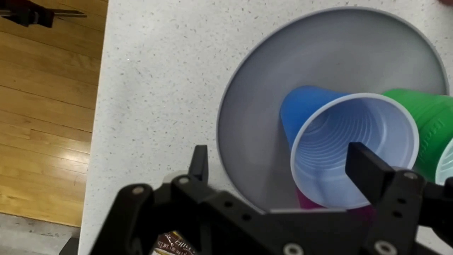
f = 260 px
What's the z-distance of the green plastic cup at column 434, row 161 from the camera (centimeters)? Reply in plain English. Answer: 18.4 centimetres from the camera.
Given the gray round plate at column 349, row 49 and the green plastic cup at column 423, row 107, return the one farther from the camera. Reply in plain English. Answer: The gray round plate sits farther back.
